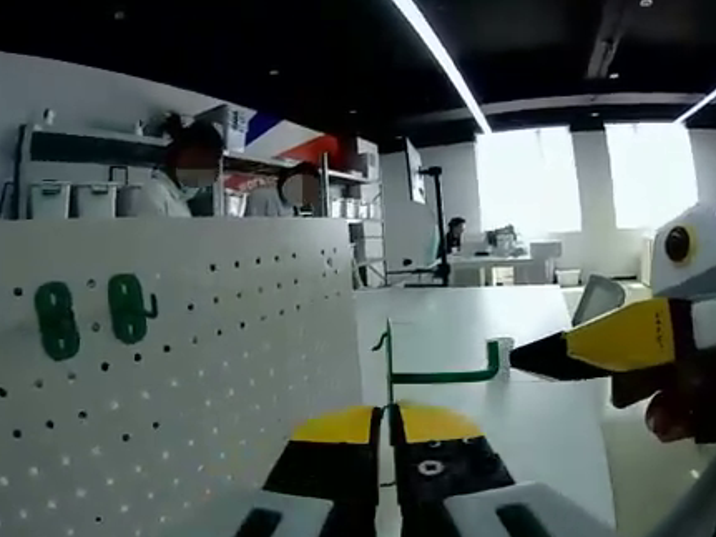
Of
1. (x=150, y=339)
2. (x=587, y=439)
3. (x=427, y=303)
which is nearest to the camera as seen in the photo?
(x=150, y=339)

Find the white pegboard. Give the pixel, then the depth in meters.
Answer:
(175, 416), 0.216 meters

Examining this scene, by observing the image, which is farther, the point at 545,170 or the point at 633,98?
the point at 545,170

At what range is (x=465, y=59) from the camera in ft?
11.068

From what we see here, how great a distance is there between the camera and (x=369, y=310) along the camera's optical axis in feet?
5.196

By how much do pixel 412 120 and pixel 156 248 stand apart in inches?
201.11

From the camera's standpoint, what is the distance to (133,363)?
19.1cm

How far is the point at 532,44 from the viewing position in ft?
9.554

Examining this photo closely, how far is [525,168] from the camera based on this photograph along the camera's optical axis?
4.957 m

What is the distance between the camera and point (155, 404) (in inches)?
7.95

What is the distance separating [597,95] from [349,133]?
141.21 inches

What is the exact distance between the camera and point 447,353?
0.946 m

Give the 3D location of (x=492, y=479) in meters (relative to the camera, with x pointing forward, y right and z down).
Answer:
(0.061, 0.027, 0.046)

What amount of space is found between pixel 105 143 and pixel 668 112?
7.184m

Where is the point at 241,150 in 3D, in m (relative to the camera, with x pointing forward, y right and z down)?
(2.852, -1.036, -1.016)

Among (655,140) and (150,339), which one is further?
(655,140)

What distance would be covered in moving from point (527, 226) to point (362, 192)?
265.3 cm

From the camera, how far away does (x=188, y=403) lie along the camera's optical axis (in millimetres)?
228
